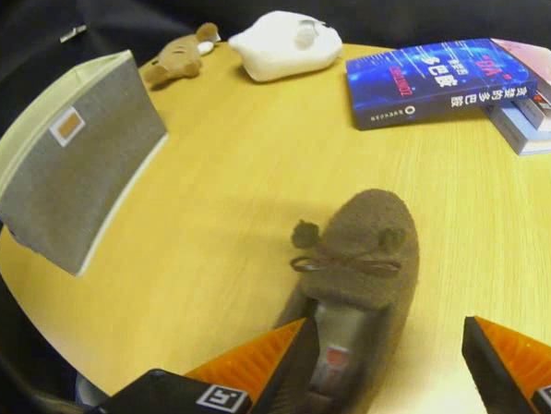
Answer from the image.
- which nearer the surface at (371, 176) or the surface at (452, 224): The surface at (452, 224).
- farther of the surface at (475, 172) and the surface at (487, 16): The surface at (487, 16).
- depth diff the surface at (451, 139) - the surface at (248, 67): -5.2in.
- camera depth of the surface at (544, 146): 11.3in.
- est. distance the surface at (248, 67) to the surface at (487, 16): 21.2in.
